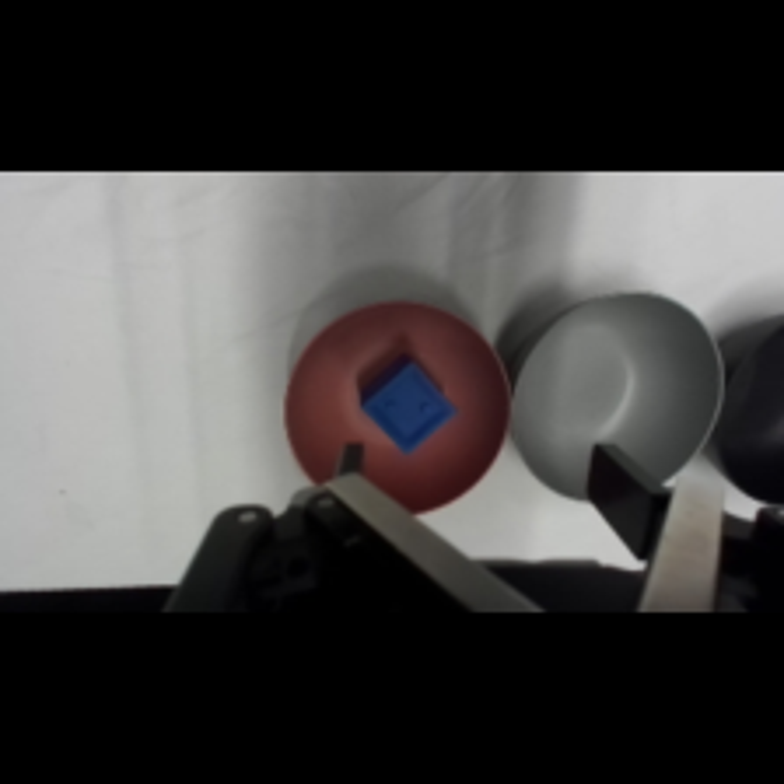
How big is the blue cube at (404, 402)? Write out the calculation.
Actual size ≈ 5.8 cm
Endpoints: (383, 378), (431, 433)
Apparent size = √((431 - 383)² + (433 - 378)²) = 73 px
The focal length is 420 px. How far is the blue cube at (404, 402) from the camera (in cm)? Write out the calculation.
Distance = focal length · actual size / apparent size = 420 · 5.8 / 73 = 33.4 cm
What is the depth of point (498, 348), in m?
0.377
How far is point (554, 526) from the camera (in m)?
0.427
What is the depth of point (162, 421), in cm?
36.5
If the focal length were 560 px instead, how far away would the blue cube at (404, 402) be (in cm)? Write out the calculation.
Distance = focal length · actual size / apparent size = 560 · 5.8 / 73 = 44.5 cm
